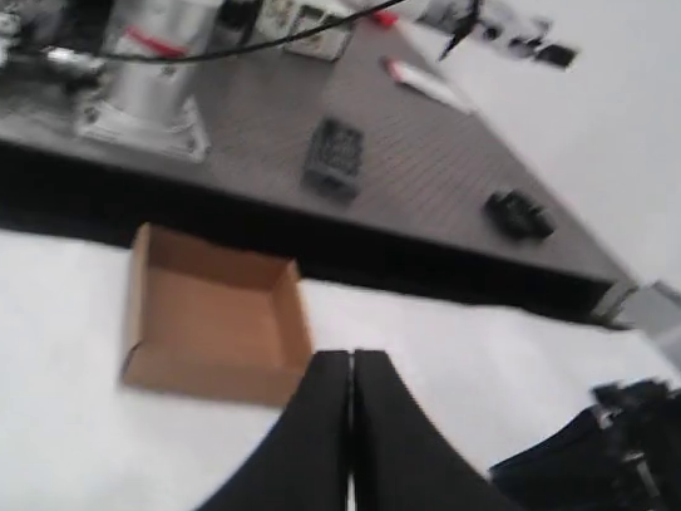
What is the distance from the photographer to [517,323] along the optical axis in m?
0.841

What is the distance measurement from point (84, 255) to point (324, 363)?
516 millimetres

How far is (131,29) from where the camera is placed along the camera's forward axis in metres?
0.595

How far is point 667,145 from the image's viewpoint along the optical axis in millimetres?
990

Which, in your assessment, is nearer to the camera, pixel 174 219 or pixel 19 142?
pixel 19 142

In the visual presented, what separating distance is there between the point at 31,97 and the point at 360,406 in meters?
0.637

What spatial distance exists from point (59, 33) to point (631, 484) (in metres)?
0.699

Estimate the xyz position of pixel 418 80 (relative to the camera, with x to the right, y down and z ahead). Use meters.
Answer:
(0.175, -0.393, 1.378)

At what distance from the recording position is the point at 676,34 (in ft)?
3.227

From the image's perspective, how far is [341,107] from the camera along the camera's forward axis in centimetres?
102.4

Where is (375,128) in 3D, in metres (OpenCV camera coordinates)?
(0.059, -0.211, 1.021)

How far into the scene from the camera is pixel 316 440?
0.085 meters

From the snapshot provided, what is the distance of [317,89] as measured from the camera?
1.037 m

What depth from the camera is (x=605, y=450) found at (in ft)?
0.976

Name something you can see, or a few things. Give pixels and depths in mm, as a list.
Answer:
- box (215, 323): 578 mm

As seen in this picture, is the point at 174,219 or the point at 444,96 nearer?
the point at 174,219

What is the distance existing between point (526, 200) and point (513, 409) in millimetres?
424

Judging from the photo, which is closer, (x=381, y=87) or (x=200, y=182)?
(x=200, y=182)
